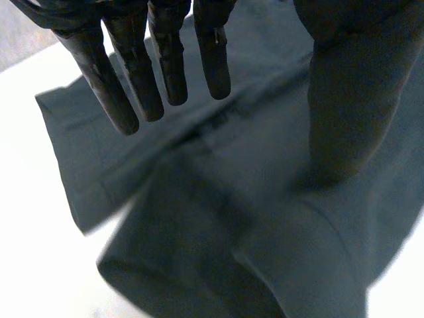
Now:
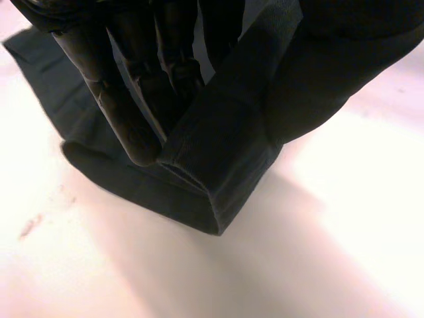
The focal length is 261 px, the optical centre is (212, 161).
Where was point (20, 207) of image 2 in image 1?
[12, 278]
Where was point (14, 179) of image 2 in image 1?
[14, 240]
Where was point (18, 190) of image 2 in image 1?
[15, 255]
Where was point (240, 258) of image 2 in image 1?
out of view
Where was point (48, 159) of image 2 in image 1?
[60, 221]
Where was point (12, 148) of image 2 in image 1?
[23, 200]
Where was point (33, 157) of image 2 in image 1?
[44, 216]
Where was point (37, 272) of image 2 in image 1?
out of view
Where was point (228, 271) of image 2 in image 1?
out of view
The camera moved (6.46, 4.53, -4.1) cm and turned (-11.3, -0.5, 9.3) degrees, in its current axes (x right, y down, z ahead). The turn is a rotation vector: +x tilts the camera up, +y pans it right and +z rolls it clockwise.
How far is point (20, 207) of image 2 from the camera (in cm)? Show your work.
Same point in image 1: (12, 278)
Lens distortion: small
Corrected for the turn = (12, 278) rotated by (11.3, 0.5, -9.3) degrees = (46, 248)
Disparity in y = 248 − 207 = 41 px
Pixels from centre = 248 − 161 = 87 px
Depth = (focal length × move down − pixels from centre × move ahead) / disparity = (261 × 4.53 − 87 × (-4.1)) / 41 = (1182.33 − (-356.7)) / 41 = 1539.03 / 41 = 37.5 cm
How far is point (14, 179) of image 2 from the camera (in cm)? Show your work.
Same point in image 1: (14, 240)
Lens distortion: small
Corrected for the turn = (14, 240) rotated by (11.3, 0.5, -9.3) degrees = (38, 215)
Disparity in y = 215 − 179 = 36 px
Pixels from centre = 215 − 161 = 54 px
Depth = (focal length × move down − pixels from centre × move ahead) / disparity = (261 × 4.53 − 54 × (-4.1)) / 36 = (1182.33 − (-221.4)) / 36 = 1403.73 / 36 = 39.0 cm
